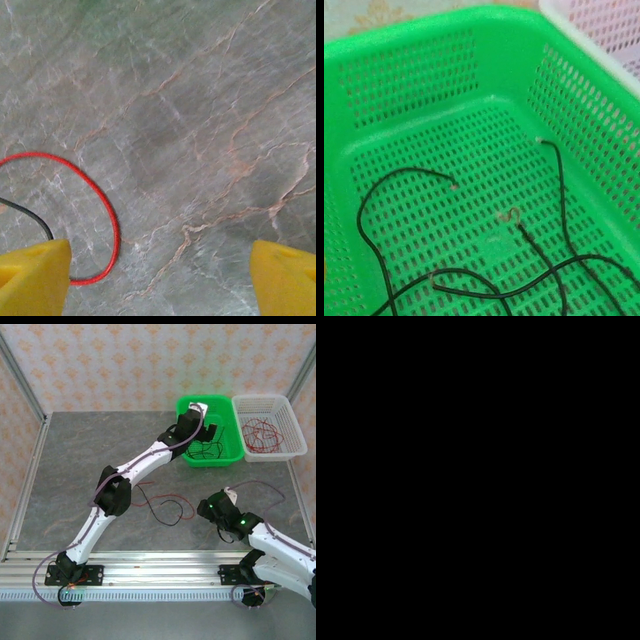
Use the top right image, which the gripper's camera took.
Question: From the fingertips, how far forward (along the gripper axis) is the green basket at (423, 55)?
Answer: 250 mm

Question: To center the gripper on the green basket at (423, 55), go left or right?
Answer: Left

